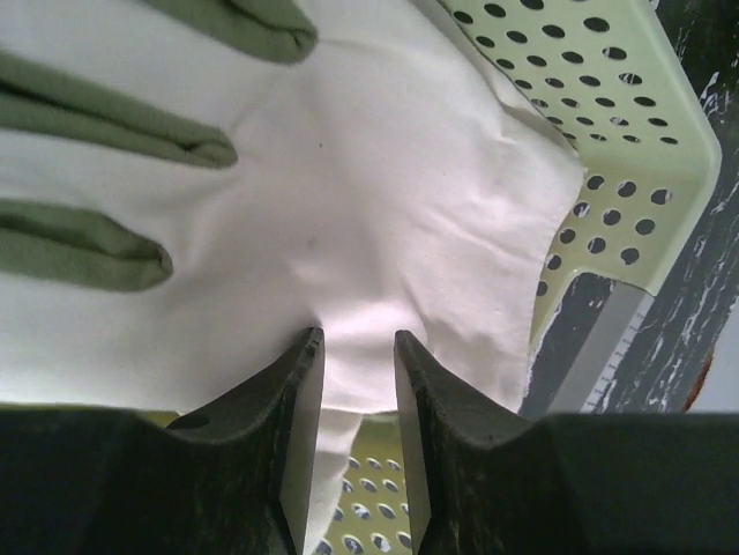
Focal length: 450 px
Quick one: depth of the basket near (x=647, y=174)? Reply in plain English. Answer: Seen from the camera, the basket near (x=647, y=174) lies at a depth of 8.1 in.
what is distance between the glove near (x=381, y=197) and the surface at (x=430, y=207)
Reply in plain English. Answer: Between the glove near (x=381, y=197) and the surface at (x=430, y=207), the distance is 0.9 in.
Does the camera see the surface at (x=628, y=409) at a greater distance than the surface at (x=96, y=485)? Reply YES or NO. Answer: YES.
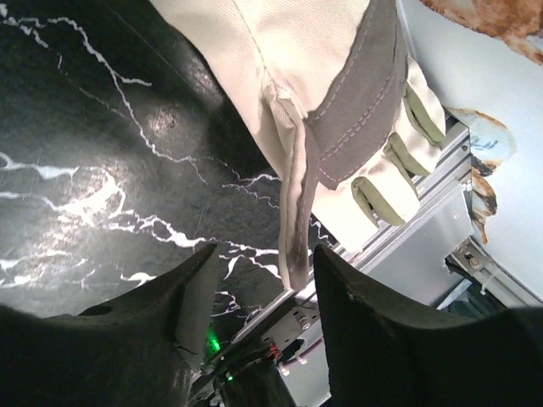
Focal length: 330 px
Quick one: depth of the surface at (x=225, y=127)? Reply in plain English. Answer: Seen from the camera, the surface at (x=225, y=127) lies at a depth of 6.0 in.
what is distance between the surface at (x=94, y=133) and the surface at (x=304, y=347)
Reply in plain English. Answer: Between the surface at (x=94, y=133) and the surface at (x=304, y=347), the distance is 15.0 in.
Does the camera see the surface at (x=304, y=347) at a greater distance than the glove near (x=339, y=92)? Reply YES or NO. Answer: YES.
